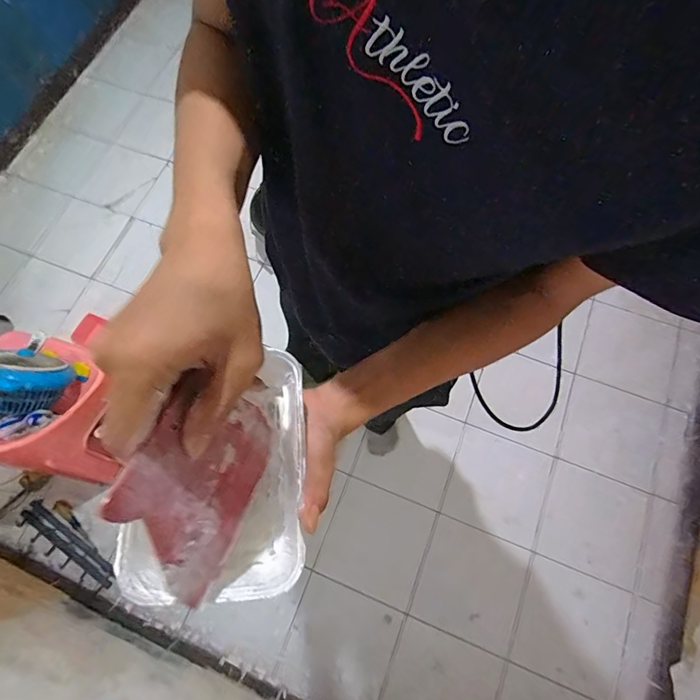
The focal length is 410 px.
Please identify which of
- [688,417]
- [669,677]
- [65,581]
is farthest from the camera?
[688,417]

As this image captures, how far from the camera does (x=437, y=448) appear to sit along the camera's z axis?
138.7 centimetres

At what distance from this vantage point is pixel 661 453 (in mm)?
1344

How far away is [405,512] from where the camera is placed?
4.319 ft

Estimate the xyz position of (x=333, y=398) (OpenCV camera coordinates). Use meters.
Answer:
(-0.015, 0.043, 0.365)

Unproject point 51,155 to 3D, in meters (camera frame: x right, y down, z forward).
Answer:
(-1.268, -0.826, 1.748)

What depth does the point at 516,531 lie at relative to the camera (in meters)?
1.314

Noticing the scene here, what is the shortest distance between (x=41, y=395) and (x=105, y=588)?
1.908 ft

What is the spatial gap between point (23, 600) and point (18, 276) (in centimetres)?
114.1

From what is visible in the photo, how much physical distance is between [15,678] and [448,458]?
45.91 inches

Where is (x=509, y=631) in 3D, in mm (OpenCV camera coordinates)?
(458, 808, 1180)

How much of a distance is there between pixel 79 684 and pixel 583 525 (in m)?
1.384

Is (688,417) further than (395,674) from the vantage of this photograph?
Yes

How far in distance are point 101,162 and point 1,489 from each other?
4.406 feet

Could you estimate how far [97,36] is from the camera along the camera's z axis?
6.645 ft

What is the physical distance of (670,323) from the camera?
4.583ft

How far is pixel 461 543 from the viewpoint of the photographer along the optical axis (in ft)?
4.289

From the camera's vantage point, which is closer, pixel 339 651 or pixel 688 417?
pixel 339 651

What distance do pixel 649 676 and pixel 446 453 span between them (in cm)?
74.2

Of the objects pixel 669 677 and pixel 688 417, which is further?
pixel 688 417

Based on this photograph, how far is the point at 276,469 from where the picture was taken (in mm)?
337

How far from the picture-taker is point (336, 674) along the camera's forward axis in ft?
3.840

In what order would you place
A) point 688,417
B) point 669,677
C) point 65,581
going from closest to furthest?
point 669,677
point 65,581
point 688,417
